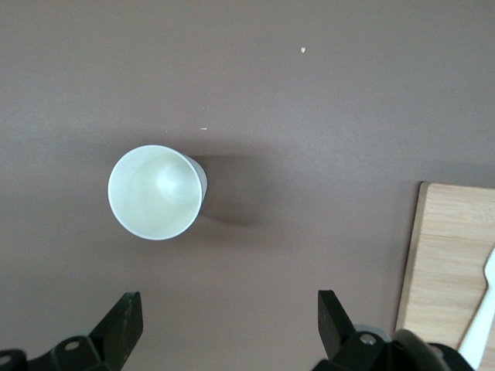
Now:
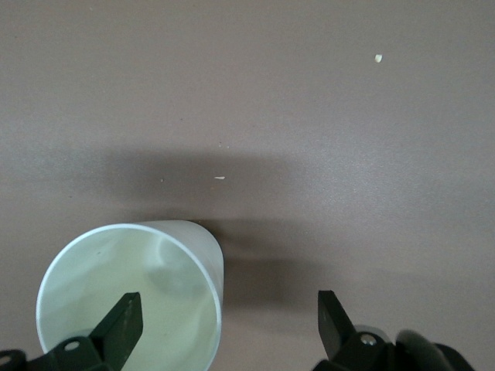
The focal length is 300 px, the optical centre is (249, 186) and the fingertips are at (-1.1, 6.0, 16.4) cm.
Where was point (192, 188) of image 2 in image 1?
[187, 136]
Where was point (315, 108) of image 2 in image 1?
[263, 83]
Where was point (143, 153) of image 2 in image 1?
[154, 113]
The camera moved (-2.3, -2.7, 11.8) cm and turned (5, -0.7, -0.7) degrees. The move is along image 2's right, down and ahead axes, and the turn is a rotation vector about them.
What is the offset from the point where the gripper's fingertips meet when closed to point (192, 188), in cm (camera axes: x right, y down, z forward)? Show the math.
In image 1: (187, 136)
Lens distortion: small
With the camera's turn undone = (187, 136) rotated by (-5, 0.7, 0.7) degrees = (192, 162)
Parallax in y = 162 - 188 = -26 px
Pixels from centre = 162 - 186 = -24 px
Depth = (focal length * move down - pixels from centre * move ahead) / parallax = (300 * (-2.7) - (-24) * 11.8) / (-26) = (-810 - (-283.2)) / (-26) = -526.8 / (-26) = 20.3 cm
Right of the camera = (x - centre x) * depth / focal length = (192 - 249) * 20.3 / 300 = -3.9 cm
Down from the camera = (y - centre y) * depth / focal length = (188 - 186) * 20.3 / 300 = 0.1 cm
Offset = (right, down, depth) - fingertips = (-3.9, 0.1, 20.3) - (-1.1, 6.0, 16.4) = (-2.8, -5.9, 3.9) cm
Would closing now pinch that exact spot? no
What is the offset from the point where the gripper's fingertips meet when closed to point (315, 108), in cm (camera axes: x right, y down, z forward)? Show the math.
In image 1: (263, 83)
Lens distortion: small
With the camera's turn undone = (263, 83) rotated by (-5, 0.7, 0.7) degrees = (267, 112)
Parallax in x = 267 - 315 = -48 px
Pixels from centre = 267 - 249 = 18 px
Depth = (focal length * move right - pixels from centre * move ahead) / parallax = (300 * (-2.3) - 18 * 11.8) / (-48) = (-690 - 212.4) / (-48) = -902.4 / (-48) = 18.8 cm
Right of the camera = (x - centre x) * depth / focal length = (315 - 249) * 18.8 / 300 = 4.1 cm
Down from the camera = (y - centre y) * depth / focal length = (108 - 186) * 18.8 / 300 = -4.9 cm
Offset = (right, down, depth) - fingertips = (4.1, -4.9, 18.8) - (-1.1, 6.0, 16.4) = (5.2, -10.9, 2.4) cm
Would closing now pinch that exact spot? no
